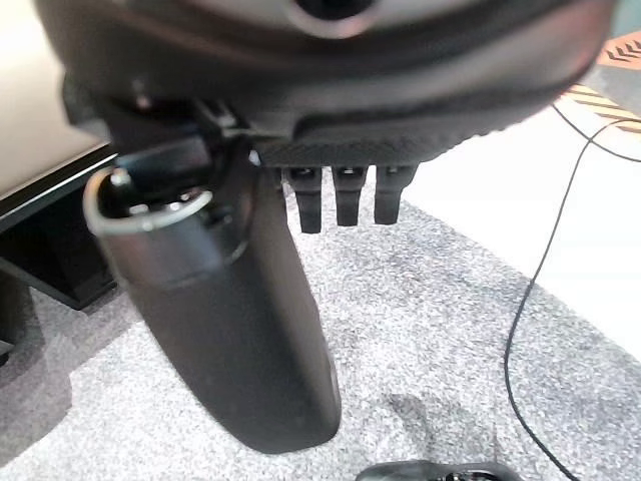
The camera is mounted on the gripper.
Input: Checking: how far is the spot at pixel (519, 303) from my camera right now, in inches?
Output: about 17.3 in
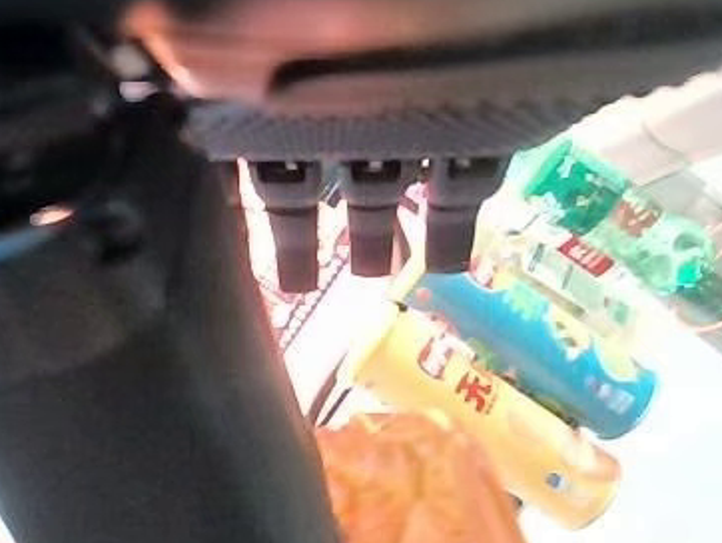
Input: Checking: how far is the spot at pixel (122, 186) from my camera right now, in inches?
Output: about 2.2 in
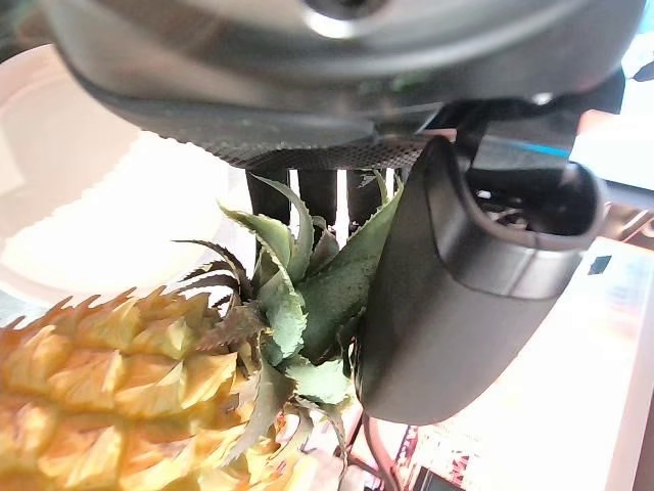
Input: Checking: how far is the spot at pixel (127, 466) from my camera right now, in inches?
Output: about 3.1 in
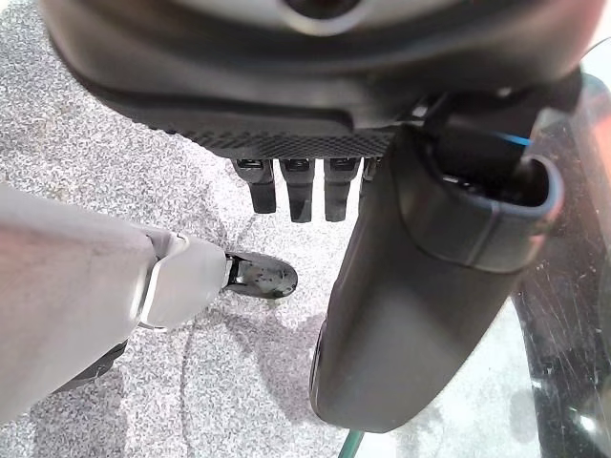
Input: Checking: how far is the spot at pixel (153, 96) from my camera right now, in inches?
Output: about 2.1 in
